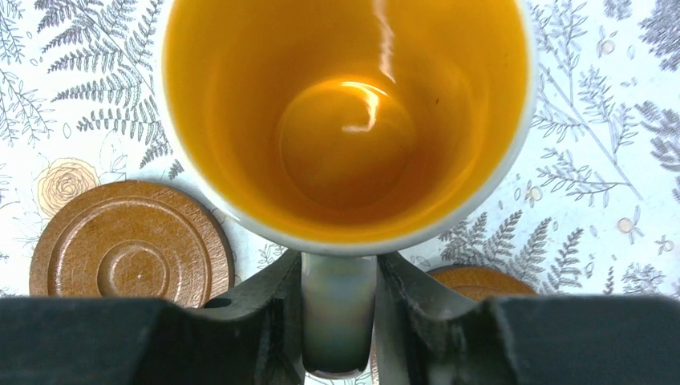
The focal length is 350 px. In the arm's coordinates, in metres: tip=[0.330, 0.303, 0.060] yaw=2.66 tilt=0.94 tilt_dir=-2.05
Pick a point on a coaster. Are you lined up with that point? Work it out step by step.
Coaster: pixel (133, 242)
Going straight down, the gripper lands at: (341, 239)
Offset right in the picture ≈ -0.118 m
Offset up in the picture ≈ -0.004 m
Picture right, in the arm's axes = (cos(yaw), sin(yaw)) = (cos(2.66), sin(2.66)) = (-0.886, 0.463)
Picture up, in the arm's axes = (-sin(yaw), cos(yaw)) = (-0.463, -0.886)
Move = offset right * picture right + offset up * picture up = -0.118 * (-0.886, 0.463) + (-0.004) * (-0.463, -0.886) = (0.106, -0.051) m
New position = tip + move = (0.330, 0.303) + (0.106, -0.051) = (0.436, 0.252) m
Distance to move = sqrt(0.106^2 + (-0.051)^2) = 0.118 m
Lined up (within 0.02 m)? 0.118 >= 0.02, so no
